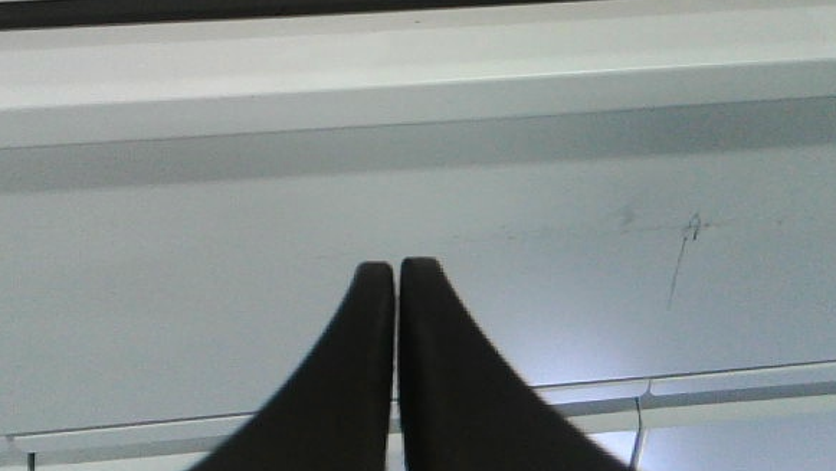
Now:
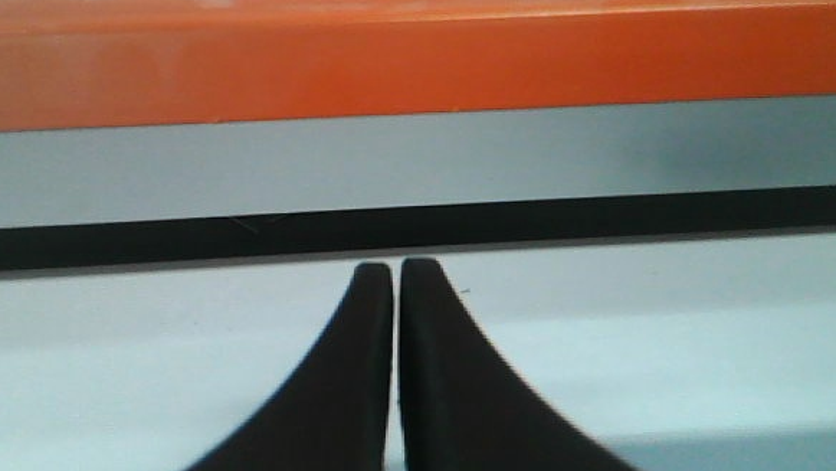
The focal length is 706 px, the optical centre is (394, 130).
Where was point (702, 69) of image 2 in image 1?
out of view
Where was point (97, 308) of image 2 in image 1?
[232, 27]
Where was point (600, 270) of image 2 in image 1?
[510, 9]
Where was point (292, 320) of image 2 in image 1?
[339, 28]
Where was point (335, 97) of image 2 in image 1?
out of view
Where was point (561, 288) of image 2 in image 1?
[486, 15]
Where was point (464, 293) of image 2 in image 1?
[432, 18]
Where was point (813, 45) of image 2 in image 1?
out of view
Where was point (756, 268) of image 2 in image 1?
[597, 7]
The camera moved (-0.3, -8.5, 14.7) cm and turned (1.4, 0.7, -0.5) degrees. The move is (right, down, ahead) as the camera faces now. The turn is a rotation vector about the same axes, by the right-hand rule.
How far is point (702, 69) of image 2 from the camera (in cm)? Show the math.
In image 1: out of view, so can't triangulate
Estimated depth ≈ 15.0 cm
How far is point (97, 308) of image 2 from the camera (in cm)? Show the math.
In image 1: (232, 27)
Lens distortion: small
Corrected for the turn = (232, 27) rotated by (-1.4, -0.7, 0.5) degrees = (224, 43)
Shift in y = 43 − 308 = -265 px
Pixels from centre = 43 − 130 = -87 px
Depth = (focal length × move down − pixels from centre × move ahead) / shift = (706 × (-8.5) − (-87) × 14.7) / (-265) = (-6001 − (-1278.9)) / (-265) = -4722.1 / (-265) = 17.8 cm
